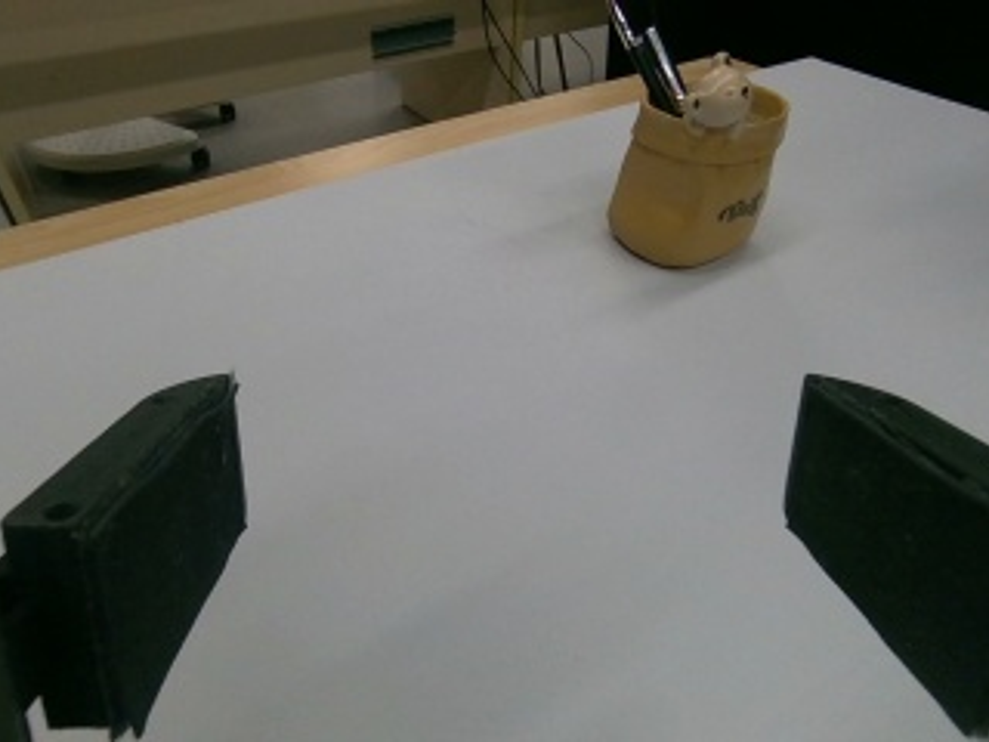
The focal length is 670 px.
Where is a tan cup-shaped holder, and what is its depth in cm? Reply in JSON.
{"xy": [687, 199], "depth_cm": 34.0}
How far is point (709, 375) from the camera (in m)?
0.300
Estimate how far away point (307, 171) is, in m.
0.500
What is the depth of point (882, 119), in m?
0.520
